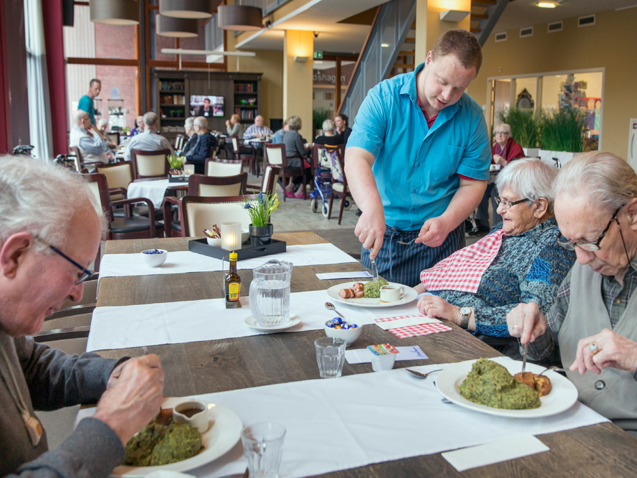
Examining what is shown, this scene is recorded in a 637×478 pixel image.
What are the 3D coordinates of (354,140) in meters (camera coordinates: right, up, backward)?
(0.16, 0.44, -2.54)

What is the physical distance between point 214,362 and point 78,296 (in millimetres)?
449

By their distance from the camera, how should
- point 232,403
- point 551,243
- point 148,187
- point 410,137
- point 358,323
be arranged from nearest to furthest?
point 232,403
point 358,323
point 551,243
point 410,137
point 148,187

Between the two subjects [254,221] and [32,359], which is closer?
[32,359]

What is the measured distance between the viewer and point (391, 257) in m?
2.72

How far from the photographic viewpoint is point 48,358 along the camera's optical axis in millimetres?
1389

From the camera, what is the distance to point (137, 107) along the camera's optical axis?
61.2 ft

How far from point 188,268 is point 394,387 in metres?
1.38

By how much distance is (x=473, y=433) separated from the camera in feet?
3.70

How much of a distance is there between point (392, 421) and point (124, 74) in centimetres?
2008

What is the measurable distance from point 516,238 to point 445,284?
34cm

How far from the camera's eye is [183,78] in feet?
59.4

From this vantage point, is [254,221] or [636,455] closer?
[636,455]

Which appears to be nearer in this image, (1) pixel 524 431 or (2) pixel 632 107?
(1) pixel 524 431

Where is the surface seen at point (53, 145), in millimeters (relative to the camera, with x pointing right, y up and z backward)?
(-4969, 1746, -10719)

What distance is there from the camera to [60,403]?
135 centimetres

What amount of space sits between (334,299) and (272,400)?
74 cm

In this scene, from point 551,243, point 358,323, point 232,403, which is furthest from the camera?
point 551,243

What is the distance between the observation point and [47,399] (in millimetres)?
1352

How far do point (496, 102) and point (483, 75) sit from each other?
0.78 meters

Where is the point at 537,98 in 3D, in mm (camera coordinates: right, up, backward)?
(4837, 3094, -12594)

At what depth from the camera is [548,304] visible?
1.95 metres

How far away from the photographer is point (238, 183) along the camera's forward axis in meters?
4.83
